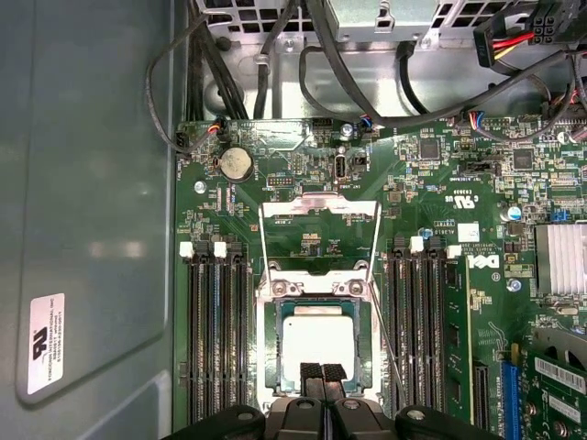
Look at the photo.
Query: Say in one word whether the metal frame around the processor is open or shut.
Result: Open
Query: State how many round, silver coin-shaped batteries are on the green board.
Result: One
Query: depth of the spot at pixel 380,109
I need it in mm. Just the number.
Result: 246
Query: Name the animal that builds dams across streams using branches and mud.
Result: Beaver
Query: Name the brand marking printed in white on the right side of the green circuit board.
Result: Dell
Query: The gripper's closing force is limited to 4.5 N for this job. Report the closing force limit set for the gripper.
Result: 4.5 N
Query: Tell me the distance from the viewpoint to the spot at 320,204. I need it in mm. Just the number.
Result: 228
